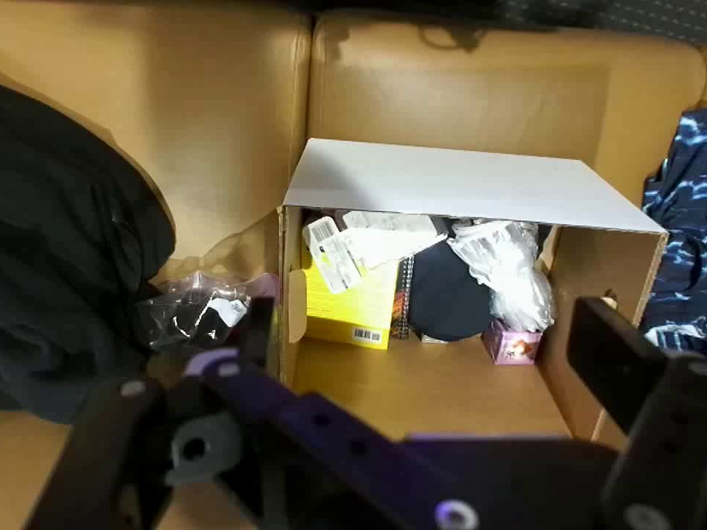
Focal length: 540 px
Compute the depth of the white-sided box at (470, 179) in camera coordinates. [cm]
66.2

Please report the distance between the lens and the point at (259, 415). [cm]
9.6

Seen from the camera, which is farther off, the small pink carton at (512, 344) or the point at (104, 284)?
small pink carton at (512, 344)

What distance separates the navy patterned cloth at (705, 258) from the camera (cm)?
83.8

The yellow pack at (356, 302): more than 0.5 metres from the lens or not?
yep

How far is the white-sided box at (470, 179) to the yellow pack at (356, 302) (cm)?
26.1

